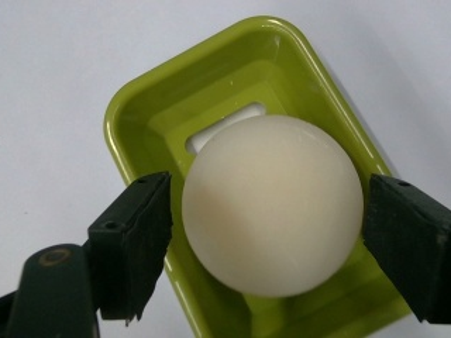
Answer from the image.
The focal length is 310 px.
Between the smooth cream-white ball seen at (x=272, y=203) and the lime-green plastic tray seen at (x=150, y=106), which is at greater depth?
lime-green plastic tray
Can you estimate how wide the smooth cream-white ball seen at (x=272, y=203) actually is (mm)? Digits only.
58
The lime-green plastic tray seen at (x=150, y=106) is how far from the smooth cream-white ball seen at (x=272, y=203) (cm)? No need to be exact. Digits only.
7
